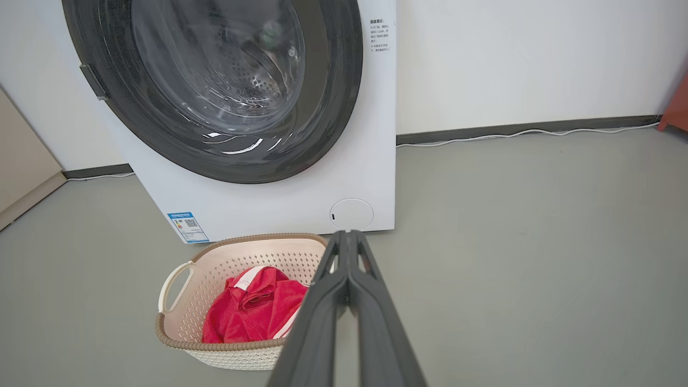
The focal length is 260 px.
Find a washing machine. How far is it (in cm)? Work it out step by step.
Position in the image: (244, 85)
Opposite edges: (121, 121), (394, 121)
Apparent span = 394 - 121 = 273 px
Real span ~ 54.6 cm
Distance from the camera = focal length * real span / apparent span = 260 * 54.6 / 273 = 52.0 cm
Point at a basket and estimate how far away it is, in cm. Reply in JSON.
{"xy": [290, 251], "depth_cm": 61.3}
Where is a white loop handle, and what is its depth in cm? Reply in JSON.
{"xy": [190, 264], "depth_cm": 55.4}
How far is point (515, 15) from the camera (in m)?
0.813
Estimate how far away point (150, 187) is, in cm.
65.4
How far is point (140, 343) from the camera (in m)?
0.579
